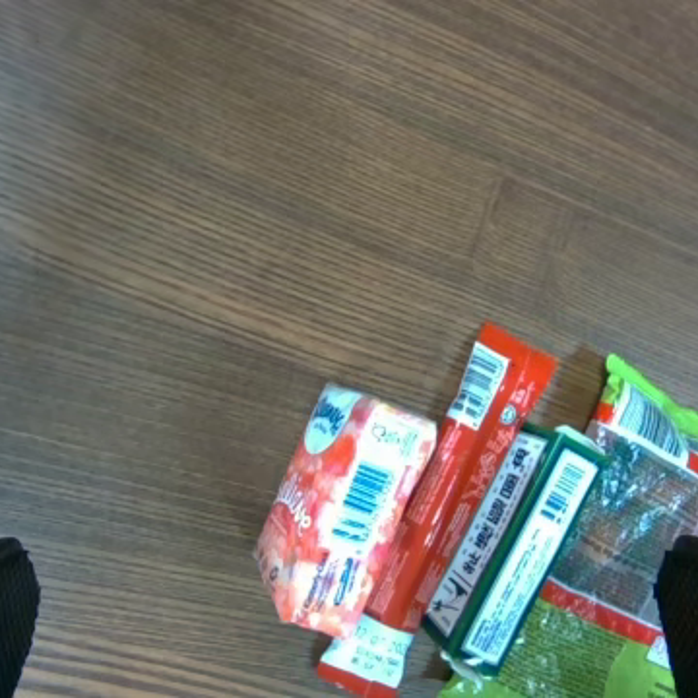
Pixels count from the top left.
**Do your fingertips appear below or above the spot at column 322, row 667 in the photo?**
Above.

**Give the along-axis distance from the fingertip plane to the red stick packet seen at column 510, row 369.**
15.4 centimeters.

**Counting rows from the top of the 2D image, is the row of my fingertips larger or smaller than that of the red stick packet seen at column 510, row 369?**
Larger.

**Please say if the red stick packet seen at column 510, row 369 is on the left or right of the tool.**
Right.

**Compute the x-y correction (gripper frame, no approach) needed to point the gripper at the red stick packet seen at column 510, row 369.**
Right 6.5 centimeters, then down 4.6 centimeters.

